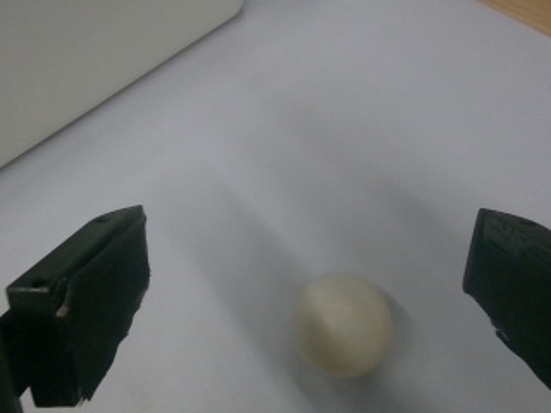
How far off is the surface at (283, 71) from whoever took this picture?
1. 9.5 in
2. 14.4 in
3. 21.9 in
1. 9.5 in
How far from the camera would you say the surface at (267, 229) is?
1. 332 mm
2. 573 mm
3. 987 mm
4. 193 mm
4. 193 mm
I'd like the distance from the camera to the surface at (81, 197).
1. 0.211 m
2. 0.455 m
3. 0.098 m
1. 0.211 m
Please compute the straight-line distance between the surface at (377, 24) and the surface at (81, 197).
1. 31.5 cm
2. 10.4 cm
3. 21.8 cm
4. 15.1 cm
3. 21.8 cm
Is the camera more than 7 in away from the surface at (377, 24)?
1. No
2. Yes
2. Yes
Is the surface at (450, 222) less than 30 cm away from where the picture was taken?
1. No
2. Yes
2. Yes
